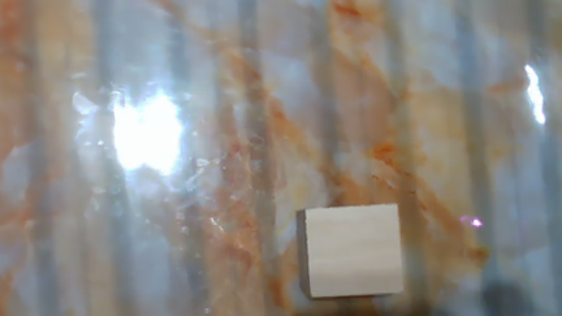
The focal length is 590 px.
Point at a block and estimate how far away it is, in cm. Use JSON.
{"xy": [349, 234], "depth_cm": 31.9}
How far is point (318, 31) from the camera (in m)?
0.370
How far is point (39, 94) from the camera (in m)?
0.363
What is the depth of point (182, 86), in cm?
36.6
